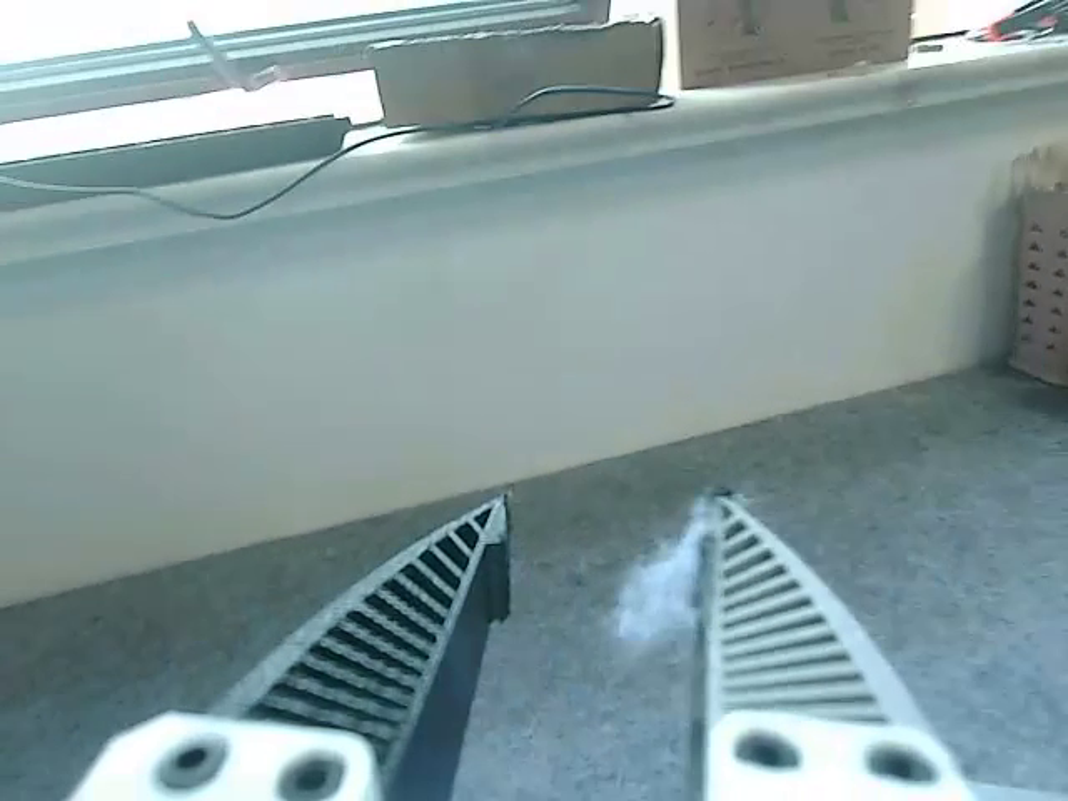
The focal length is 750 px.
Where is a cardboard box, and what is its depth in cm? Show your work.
Pixel: (1043, 269)
Edges: (1038, 151), (1038, 379)
Span in the image = 379 - 151 = 228 px
Actual span: about 17.4 cm
Depth = focal length * actual span / span in the image = 750 * 17.4 / 228 = 57.2 cm
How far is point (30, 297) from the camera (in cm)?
46.0
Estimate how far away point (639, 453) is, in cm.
58.0
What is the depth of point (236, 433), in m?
0.512
